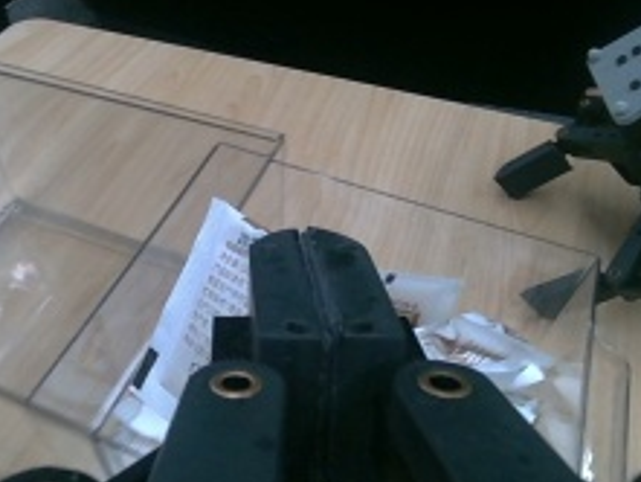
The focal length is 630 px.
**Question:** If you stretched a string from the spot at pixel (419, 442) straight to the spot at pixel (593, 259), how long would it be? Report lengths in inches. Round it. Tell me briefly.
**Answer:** About 8 inches, straight-line.

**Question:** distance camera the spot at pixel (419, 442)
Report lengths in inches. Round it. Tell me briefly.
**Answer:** Roughly 3 inches.

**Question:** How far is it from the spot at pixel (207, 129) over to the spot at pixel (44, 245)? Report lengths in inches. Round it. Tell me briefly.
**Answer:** I'd say 6 inches.

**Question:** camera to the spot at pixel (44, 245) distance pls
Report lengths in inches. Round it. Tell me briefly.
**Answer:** About 14 inches from the camera.

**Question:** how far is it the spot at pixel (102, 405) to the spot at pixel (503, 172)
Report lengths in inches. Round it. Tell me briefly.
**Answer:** It's about 12 inches.

